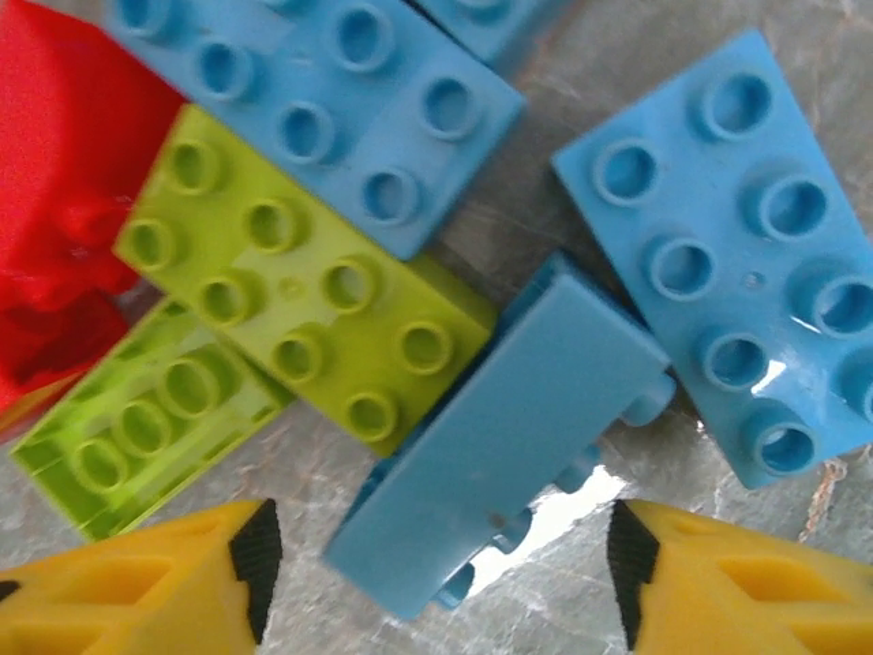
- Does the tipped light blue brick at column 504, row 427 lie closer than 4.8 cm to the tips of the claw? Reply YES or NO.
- YES
